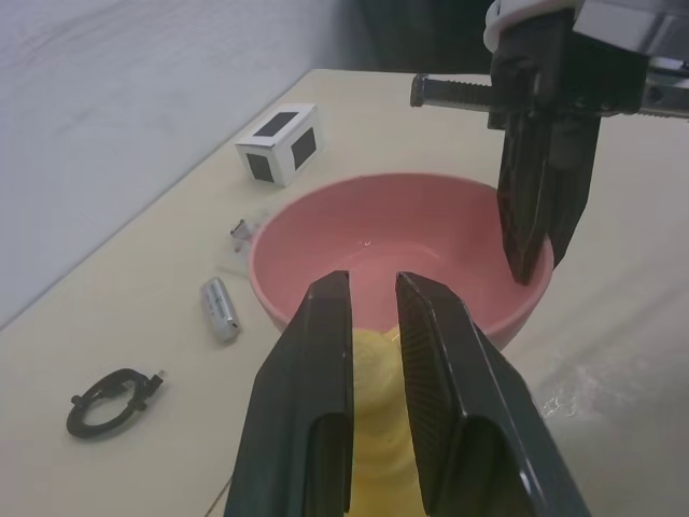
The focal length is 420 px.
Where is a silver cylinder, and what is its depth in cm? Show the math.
Location: (221, 308)
Opposite edges: (206, 316), (233, 306)
Apparent size = sqrt((233 - 206)**2 + (316 - 306)**2) = 29 px
Actual size ~ 2.8 cm
Depth = focal length * actual size / apparent size = 420 * 2.8 / 29 = 40.6 cm
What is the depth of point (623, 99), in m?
0.15
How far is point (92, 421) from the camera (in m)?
0.35
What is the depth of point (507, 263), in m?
0.21
